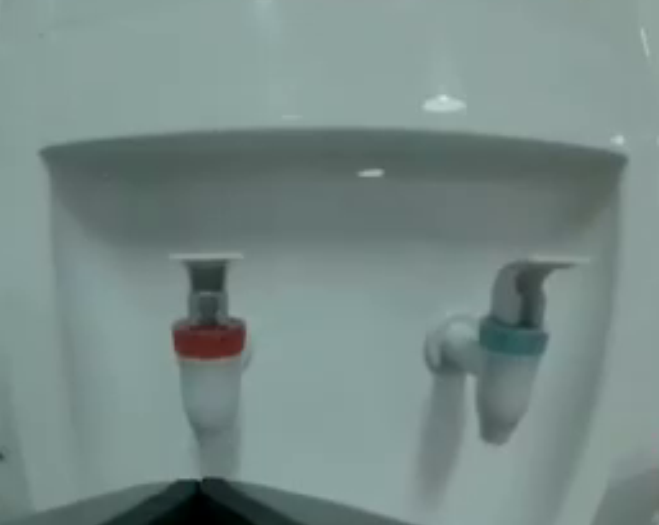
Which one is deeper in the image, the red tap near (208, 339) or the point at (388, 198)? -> the point at (388, 198)
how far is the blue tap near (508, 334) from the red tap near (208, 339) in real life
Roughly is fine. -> 10 centimeters
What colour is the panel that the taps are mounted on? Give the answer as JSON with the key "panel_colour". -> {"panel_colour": "white"}
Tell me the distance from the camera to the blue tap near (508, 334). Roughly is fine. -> 13 centimeters
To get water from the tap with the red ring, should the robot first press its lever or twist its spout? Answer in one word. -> Press
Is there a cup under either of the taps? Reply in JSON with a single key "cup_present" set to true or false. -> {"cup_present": false}
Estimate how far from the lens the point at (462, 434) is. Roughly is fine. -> 19 centimeters
